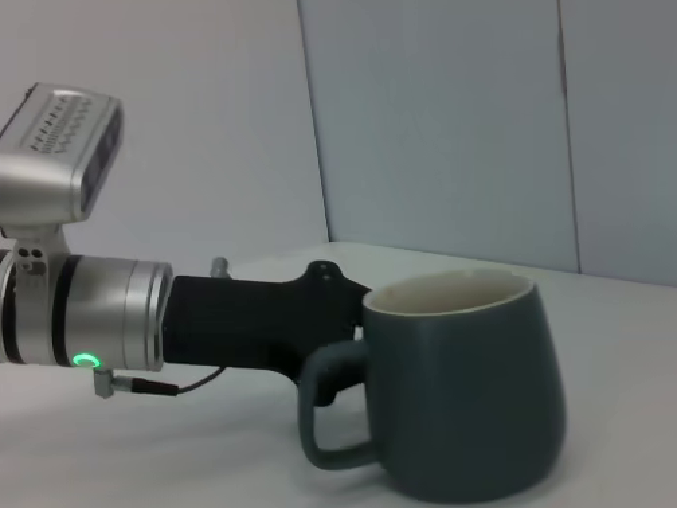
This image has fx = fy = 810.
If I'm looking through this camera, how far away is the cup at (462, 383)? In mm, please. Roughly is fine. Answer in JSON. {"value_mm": 348}
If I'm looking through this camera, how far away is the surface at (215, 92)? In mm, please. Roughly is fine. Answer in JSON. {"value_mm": 896}
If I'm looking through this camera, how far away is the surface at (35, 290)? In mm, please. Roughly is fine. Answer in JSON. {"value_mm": 395}
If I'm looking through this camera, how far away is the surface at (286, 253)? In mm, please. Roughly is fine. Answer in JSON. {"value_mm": 974}
